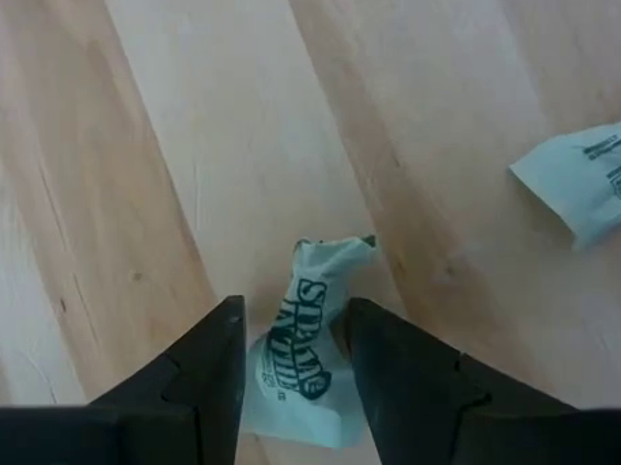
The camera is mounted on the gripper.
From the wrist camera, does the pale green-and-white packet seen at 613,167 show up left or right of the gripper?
right
